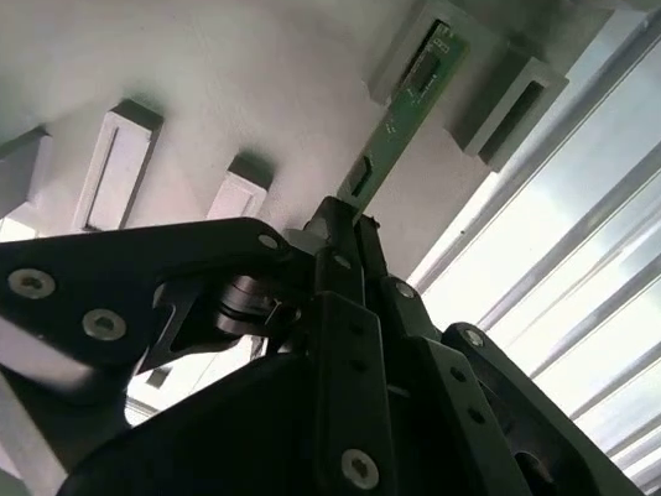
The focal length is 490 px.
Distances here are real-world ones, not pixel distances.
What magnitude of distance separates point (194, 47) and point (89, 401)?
138 mm

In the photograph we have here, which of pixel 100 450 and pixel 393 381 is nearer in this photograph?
pixel 100 450

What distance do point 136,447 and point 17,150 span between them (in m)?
0.156

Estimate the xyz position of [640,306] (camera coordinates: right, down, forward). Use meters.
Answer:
(0.143, 0.027, 0.229)

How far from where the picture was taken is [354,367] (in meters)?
0.083

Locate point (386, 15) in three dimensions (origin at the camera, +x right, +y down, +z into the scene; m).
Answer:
(0.019, -0.077, 0.165)

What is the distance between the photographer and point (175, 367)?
26.1cm

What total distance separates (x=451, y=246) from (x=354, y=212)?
7.4 cm

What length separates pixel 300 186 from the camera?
0.195 m

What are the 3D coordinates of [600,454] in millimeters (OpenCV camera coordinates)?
(53, 41, 97)

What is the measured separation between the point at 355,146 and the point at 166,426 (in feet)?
0.461

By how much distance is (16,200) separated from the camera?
19.1 cm

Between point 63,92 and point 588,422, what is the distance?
29.8 cm

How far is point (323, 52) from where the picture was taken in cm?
17.1

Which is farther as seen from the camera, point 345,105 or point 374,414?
point 345,105

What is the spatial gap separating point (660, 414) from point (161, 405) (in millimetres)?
272

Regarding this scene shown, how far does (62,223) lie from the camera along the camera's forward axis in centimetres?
20.7

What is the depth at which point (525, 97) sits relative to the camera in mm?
160

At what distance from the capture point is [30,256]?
0.076 m

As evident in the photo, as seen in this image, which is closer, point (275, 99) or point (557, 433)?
point (557, 433)

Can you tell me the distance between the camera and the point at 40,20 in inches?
6.57

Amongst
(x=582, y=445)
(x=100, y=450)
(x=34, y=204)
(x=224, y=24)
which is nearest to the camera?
(x=100, y=450)

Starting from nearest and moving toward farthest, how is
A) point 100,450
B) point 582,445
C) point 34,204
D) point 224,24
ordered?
point 100,450, point 582,445, point 224,24, point 34,204
